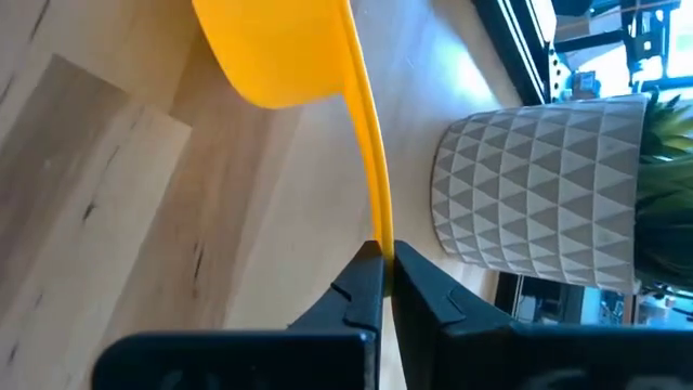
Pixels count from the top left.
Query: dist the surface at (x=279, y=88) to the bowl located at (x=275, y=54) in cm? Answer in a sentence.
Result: I'd say 1.3 centimetres.
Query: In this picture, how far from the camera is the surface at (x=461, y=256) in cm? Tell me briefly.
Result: Roughly 27.5 centimetres.
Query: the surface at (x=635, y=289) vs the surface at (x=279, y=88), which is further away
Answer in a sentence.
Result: The more distant is the surface at (x=635, y=289).
